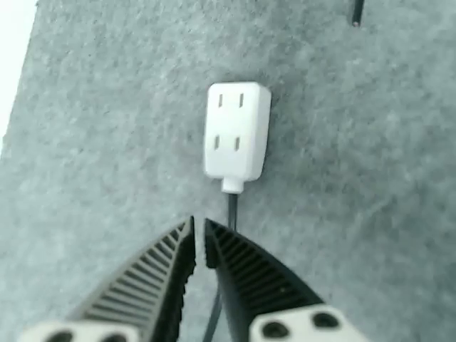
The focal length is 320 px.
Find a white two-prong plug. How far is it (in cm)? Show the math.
Location: (238, 106)
Edge pixels: (231, 193), (240, 83)
Span in pixels = √((240 - 231)² + (193 - 83)²) = 110 px
Physical span ≈ 6.2 cm
Distance = focal length · physical span / span in pixels = 320 · 6.2 / 110 = 18.0 cm
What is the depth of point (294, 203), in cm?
18.1
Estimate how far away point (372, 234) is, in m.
0.166
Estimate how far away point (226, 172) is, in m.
0.184
